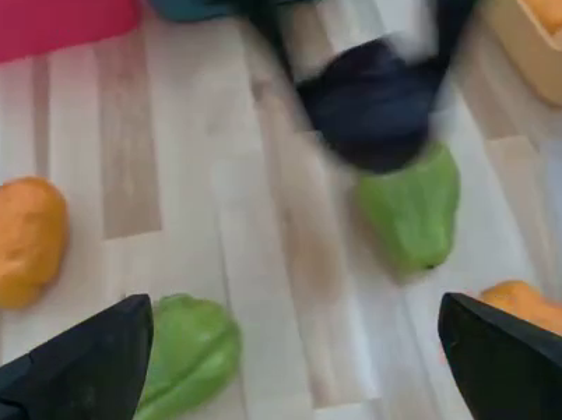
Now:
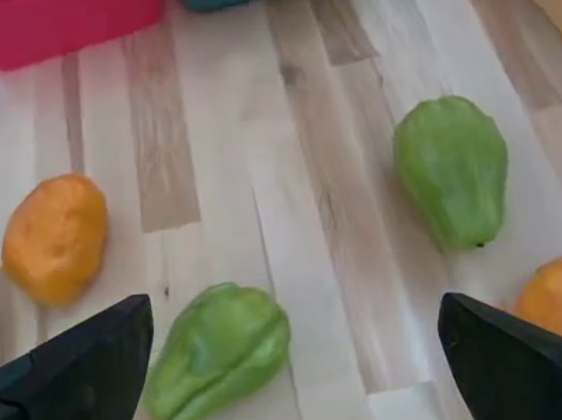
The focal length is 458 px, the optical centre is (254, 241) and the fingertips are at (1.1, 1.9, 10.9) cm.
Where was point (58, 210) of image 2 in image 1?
[17, 212]
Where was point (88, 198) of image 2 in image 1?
[49, 202]
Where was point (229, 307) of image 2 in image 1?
[183, 318]
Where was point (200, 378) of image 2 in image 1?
[152, 387]
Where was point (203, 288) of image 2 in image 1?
[158, 297]
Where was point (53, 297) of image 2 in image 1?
[8, 300]
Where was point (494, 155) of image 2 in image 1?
[446, 184]
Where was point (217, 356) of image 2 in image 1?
[168, 366]
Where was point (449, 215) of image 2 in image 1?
[401, 238]
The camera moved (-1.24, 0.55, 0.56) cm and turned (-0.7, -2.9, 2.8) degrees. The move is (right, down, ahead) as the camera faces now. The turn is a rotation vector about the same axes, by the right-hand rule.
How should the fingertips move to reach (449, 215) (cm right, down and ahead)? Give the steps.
Match in image 1: (401, 238)
Lens distortion: small
Without the rotation = (401, 238) rotated by (0.7, 2.9, -2.8) degrees = (427, 224)
Shift in x = 427 - 449 = -22 px
Pixels from centre = 427 - 254 = 173 px
Depth = (focal length × move right - pixels from centre × move ahead) / shift = (458 × (-1.24) - 173 × 0.56) / (-22) = (-567.92 - 96.88) / (-22) = -664.8 / (-22) = 30.2 cm
Right of the camera = (x - centre x) × depth / focal length = (449 - 254) × 30.2 / 458 = 12.9 cm
Down from the camera = (y - centre y) × depth / focal length = (215 - 241) × 30.2 / 458 = -1.7 cm
From the fingertips = (right, down, depth) - fingertips = (12.9, -1.7, 30.2) - (1.1, 1.9, 10.9) = (11.8, -3.6, 19.3) cm
Is that point where the fingertips would close? no
